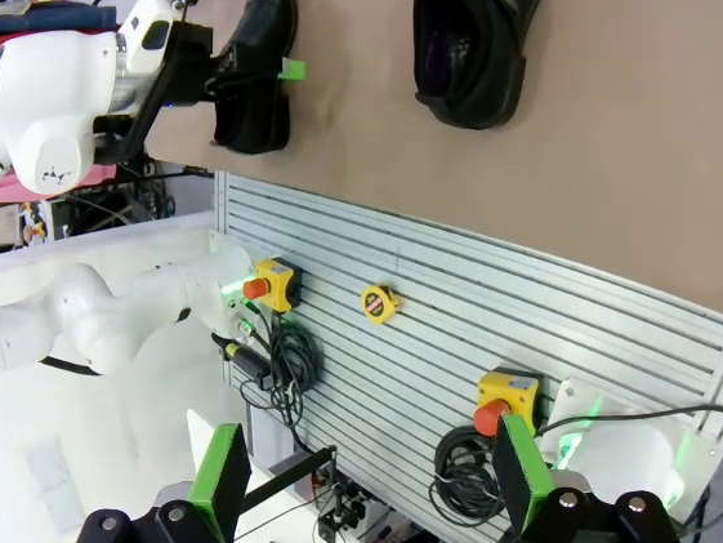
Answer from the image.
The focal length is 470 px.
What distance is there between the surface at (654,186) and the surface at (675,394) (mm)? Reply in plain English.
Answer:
The segment joining the surface at (654,186) and the surface at (675,394) has a length of 283 mm.
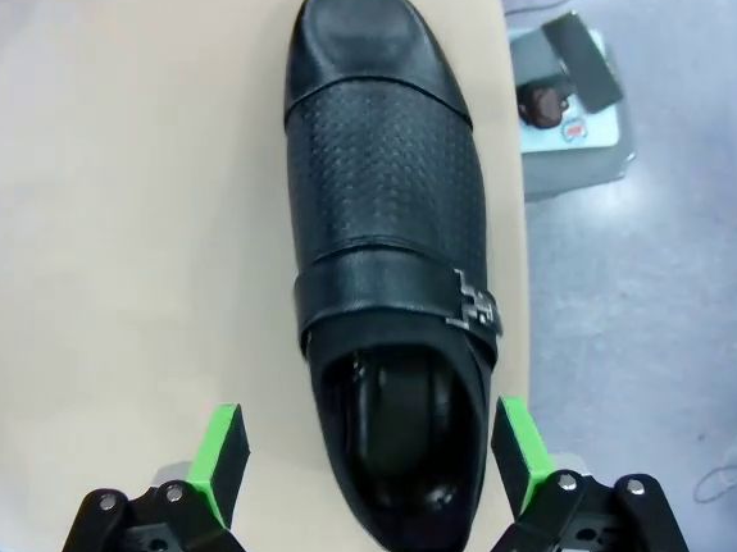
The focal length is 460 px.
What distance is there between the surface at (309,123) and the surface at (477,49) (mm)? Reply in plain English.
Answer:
The segment joining the surface at (309,123) and the surface at (477,49) has a length of 101 mm.
